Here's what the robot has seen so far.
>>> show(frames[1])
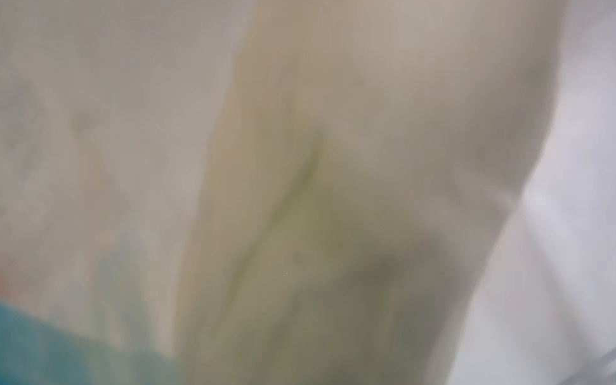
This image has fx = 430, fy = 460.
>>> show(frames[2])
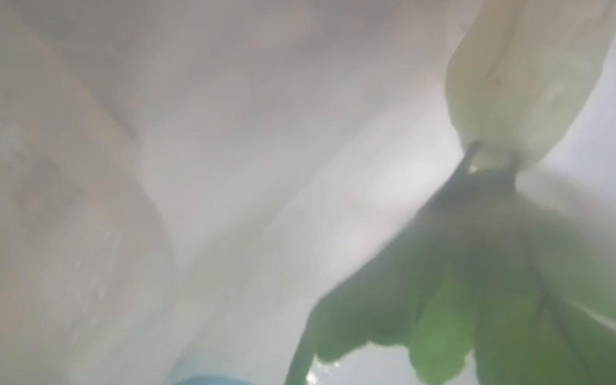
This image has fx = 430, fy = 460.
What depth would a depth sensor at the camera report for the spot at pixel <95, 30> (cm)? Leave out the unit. 20.0
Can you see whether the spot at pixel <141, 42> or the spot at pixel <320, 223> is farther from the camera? spot at pixel <320, 223>
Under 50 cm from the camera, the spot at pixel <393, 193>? Yes.
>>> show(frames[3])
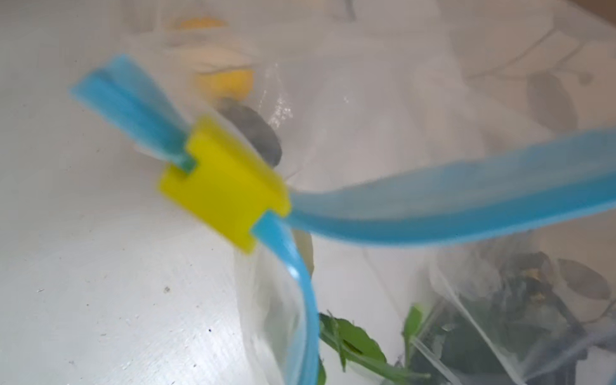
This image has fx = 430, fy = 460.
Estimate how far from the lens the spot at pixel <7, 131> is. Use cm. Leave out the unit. 25.5
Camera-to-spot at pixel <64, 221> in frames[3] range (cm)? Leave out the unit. 27.0
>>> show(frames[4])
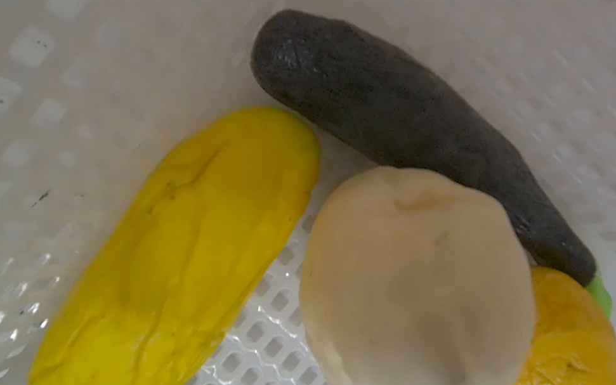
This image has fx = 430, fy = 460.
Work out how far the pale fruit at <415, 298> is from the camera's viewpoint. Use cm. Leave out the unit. 10.8
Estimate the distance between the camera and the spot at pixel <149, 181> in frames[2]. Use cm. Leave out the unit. 22.7
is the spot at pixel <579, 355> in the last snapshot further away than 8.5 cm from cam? Yes.
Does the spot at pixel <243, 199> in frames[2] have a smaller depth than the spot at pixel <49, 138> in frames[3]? Yes.
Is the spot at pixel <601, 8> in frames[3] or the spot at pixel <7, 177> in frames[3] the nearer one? spot at pixel <7, 177> in frames[3]
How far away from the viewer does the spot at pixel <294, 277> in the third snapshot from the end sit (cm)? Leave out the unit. 25.0
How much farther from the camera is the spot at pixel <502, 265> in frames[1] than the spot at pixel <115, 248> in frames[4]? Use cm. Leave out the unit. 15.2
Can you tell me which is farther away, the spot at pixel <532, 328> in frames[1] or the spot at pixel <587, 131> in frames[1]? spot at pixel <532, 328> in frames[1]
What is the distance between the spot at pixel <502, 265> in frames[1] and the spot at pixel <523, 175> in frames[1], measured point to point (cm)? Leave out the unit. 5.7
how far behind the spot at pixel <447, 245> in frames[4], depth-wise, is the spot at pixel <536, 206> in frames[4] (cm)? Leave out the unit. 4.5
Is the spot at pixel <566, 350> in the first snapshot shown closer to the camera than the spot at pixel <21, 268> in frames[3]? No.
